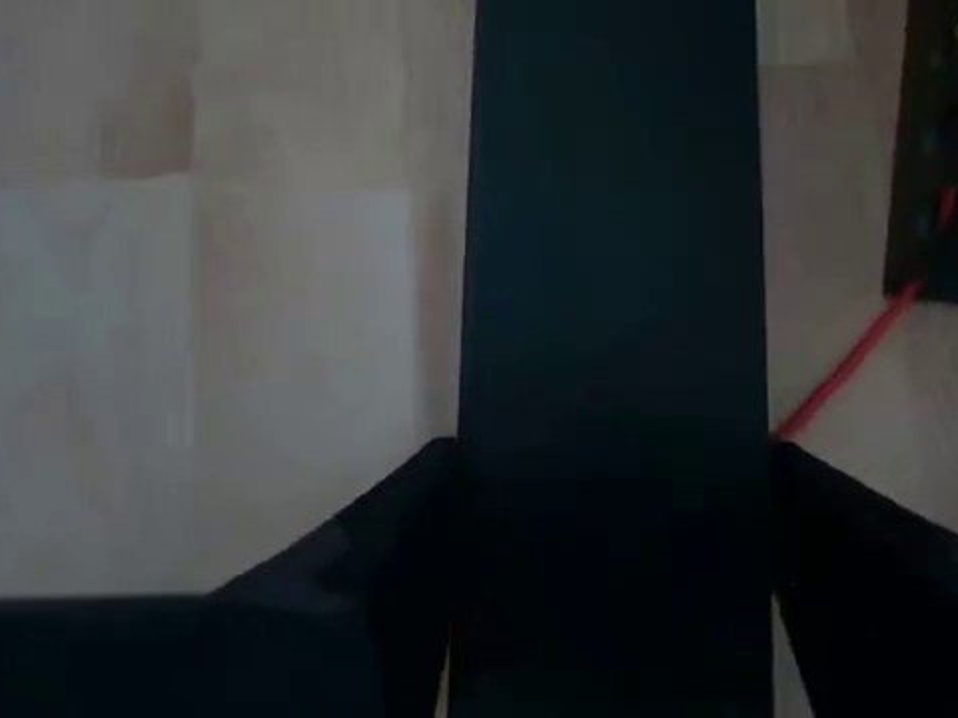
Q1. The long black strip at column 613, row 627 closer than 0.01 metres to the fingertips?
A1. No

